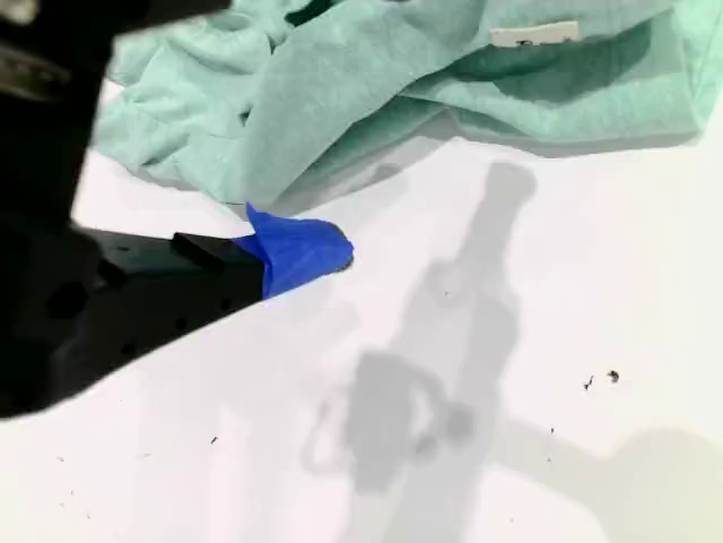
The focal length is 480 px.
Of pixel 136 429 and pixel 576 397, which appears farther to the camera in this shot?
pixel 136 429

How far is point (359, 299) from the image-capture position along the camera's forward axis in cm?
18.4

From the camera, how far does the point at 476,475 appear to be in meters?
0.150

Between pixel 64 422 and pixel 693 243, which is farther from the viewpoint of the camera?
pixel 64 422

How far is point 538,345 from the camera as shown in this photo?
0.476 ft

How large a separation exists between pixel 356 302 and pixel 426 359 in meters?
0.037

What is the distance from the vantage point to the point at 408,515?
0.160m

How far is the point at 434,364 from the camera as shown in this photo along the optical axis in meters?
0.163

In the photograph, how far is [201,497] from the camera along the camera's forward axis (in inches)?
8.37

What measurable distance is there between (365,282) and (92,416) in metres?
0.190

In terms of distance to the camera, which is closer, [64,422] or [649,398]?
[649,398]

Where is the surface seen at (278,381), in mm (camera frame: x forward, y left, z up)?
(200, 44, -54)

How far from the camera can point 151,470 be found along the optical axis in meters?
0.232

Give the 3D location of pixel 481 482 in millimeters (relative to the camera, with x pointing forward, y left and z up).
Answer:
(148, -29, -73)

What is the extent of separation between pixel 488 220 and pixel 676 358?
66 mm

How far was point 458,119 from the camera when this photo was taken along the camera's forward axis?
170mm

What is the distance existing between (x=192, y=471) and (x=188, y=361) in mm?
52
